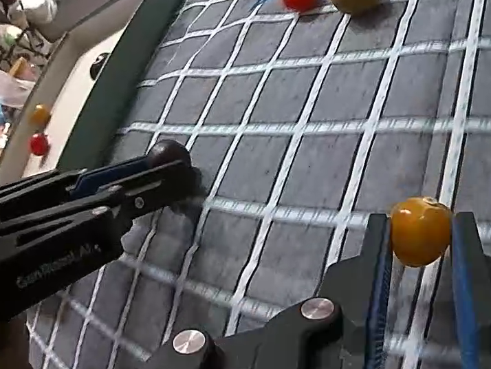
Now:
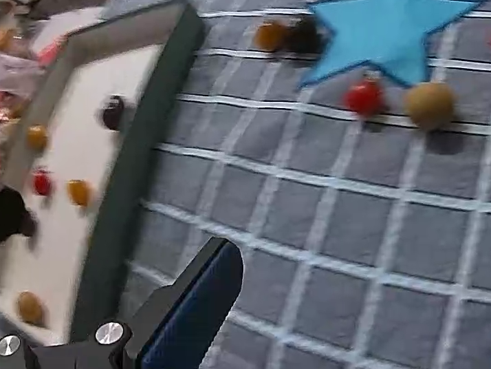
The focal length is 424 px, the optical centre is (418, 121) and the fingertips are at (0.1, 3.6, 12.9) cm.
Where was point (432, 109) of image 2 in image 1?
out of view
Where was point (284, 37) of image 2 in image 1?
out of view
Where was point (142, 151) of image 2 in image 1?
[121, 88]
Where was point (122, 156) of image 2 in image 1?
[98, 85]
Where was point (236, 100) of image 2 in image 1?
[201, 31]
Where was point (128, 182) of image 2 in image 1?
[104, 112]
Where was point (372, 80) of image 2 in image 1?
out of view
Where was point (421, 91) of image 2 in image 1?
out of view
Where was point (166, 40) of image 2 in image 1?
out of view
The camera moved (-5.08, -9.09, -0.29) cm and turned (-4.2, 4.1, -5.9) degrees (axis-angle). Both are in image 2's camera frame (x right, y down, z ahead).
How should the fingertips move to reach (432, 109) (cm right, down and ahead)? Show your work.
Match in image 1: out of view, so can't triangulate
Depth by eye ≈ 21.8 cm
Right of the camera = (x - centre x) · depth / focal length = (432 - 418) · 21.8 / 424 = 0.7 cm
Down from the camera = (y - centre y) · depth / focal length = (109 - 121) · 21.8 / 424 = -0.6 cm
Offset = (right, down, depth) - fingertips = (0.7, -0.6, 21.8) - (0.1, 3.6, 12.9) = (0.6, -4.2, 8.9) cm
Between the fingers? no
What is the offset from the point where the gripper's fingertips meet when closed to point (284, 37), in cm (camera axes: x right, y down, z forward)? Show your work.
Match in image 1: out of view, so can't triangulate
Depth by eye ≈ 27.5 cm
Right of the camera ≈ -9.1 cm
Down from the camera ≈ -5.8 cm
Offset = (right, down, depth) - fingertips = (-9.1, -5.8, 27.5) - (0.1, 3.6, 12.9) = (-9.2, -9.4, 14.6) cm
Between the fingers? no
